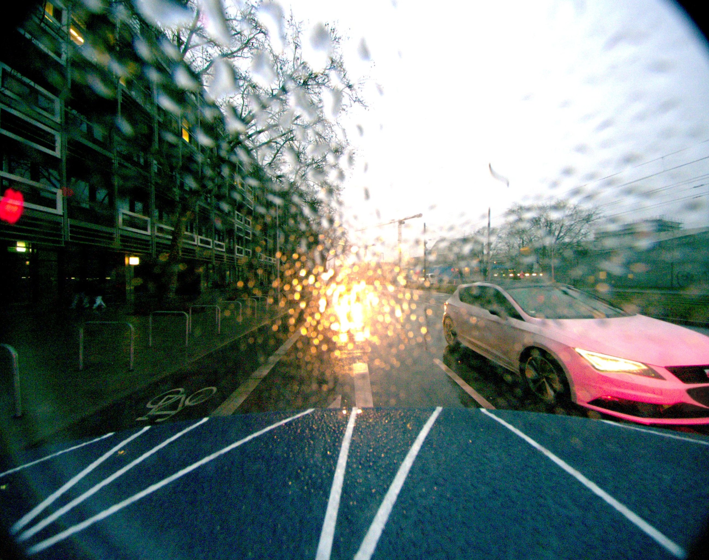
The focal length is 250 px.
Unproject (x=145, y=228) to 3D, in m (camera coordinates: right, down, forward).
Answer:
(-14.24, -3.65, 16.83)

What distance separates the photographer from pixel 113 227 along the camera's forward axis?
1354 cm

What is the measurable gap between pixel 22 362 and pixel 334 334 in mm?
6769

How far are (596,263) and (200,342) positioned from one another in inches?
2284

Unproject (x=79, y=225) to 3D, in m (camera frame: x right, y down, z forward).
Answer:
(-13.03, -2.67, 11.73)

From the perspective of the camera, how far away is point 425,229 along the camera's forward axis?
37856 millimetres

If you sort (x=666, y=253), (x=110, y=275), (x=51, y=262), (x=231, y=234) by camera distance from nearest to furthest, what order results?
(x=51, y=262), (x=110, y=275), (x=231, y=234), (x=666, y=253)

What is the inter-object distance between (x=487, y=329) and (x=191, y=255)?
2251 centimetres

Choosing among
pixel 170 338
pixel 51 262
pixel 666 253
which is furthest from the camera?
pixel 666 253

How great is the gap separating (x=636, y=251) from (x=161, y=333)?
55238 mm

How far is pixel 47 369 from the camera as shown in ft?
15.8

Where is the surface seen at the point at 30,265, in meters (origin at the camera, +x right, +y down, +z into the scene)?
(-17.36, -0.92, 13.29)

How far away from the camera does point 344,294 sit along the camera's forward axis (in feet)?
70.5

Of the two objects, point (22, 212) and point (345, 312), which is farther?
point (345, 312)

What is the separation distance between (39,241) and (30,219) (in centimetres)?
172

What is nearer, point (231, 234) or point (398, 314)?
point (398, 314)

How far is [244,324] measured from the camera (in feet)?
32.2

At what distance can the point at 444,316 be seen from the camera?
5758mm

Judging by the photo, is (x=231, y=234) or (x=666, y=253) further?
(x=666, y=253)

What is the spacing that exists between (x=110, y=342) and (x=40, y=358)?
1.37 metres

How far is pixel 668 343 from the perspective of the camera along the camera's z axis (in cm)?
278

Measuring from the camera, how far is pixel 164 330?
27.5 feet

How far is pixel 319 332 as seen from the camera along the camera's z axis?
318 inches
